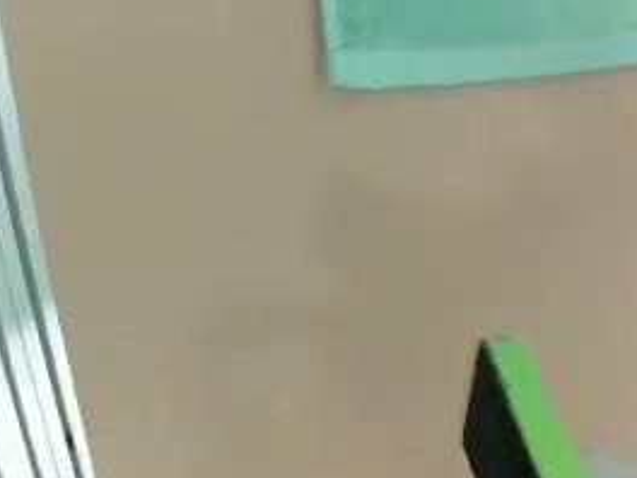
- the surface at [22, 459] z distance from camera: 59 cm.
- estimated depth of the surface at [522, 315]: 44 cm.
- dist the surface at [145, 59] to the surface at [522, 315]: 23 cm.
